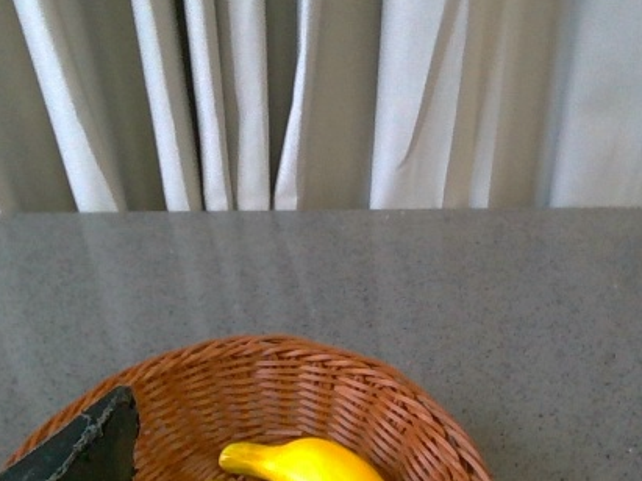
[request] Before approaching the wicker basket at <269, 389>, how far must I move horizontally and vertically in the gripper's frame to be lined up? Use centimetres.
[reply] left by 5.3 centimetres, down by 17.9 centimetres
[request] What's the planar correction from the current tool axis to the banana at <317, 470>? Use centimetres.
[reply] left by 2.2 centimetres, down by 17.8 centimetres
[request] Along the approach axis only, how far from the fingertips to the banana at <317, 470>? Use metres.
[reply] around 0.146 metres
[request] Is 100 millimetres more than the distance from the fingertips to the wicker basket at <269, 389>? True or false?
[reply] false
